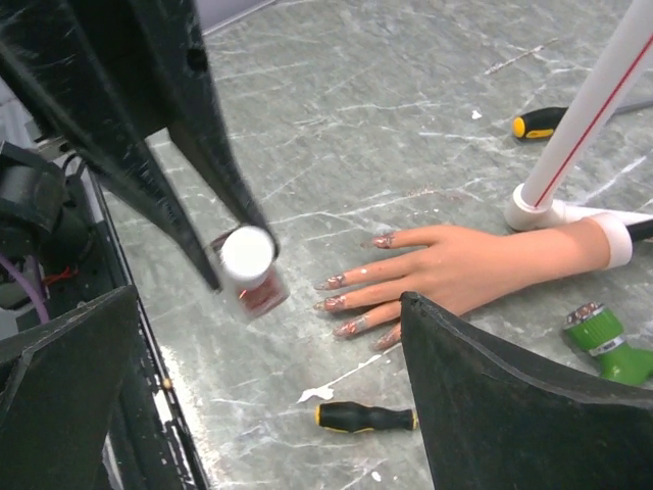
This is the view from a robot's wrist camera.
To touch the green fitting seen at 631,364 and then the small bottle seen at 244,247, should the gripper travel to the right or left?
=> left
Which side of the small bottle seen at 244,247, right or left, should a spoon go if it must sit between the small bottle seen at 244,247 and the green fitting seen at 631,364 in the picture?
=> right
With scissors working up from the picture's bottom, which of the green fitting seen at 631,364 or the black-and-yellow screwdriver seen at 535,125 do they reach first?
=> the green fitting
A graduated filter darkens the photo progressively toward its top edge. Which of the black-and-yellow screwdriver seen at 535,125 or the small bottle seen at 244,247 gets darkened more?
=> the black-and-yellow screwdriver
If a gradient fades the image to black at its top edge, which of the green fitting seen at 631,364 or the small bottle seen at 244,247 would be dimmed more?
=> the small bottle
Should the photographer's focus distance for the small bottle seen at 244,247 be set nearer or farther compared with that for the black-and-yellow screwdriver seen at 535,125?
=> nearer
